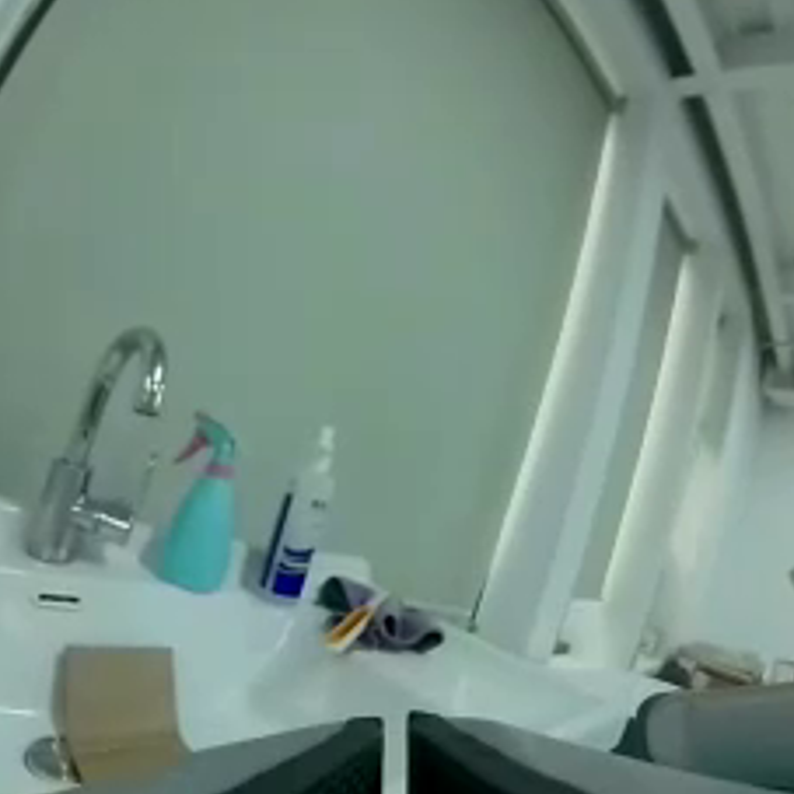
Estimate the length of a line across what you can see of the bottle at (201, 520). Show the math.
Real size ≈ 19.7 cm
Opposite edges: (187, 590), (222, 426)
Apparent size = sqrt((222 - 187)^2 + (590 - 426)^2) = 168 px
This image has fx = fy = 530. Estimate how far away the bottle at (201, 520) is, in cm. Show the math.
Distance from the camera = focal length * real size / apparent size = 530 * 19.7 / 168 = 62.1 cm
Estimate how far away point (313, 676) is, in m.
0.582
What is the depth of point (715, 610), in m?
3.398
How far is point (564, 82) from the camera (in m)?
1.433
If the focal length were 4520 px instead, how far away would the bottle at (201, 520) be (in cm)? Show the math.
Distance from the camera = focal length * real size / apparent size = 4520 * 19.7 / 168 = 530.0 cm
